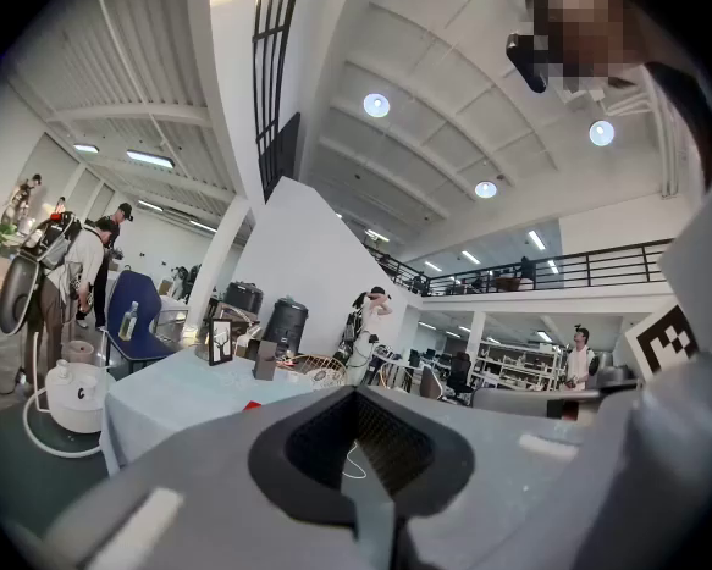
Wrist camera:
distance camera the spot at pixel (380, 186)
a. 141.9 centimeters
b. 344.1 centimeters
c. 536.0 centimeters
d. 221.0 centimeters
c
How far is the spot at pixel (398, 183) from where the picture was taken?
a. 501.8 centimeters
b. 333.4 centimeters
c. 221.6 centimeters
a
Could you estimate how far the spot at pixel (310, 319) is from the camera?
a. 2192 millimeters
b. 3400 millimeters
b
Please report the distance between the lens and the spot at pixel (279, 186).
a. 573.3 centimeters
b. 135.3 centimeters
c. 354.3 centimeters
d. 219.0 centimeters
c
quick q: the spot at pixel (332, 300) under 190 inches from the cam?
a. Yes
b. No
a
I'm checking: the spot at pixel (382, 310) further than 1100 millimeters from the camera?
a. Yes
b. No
a
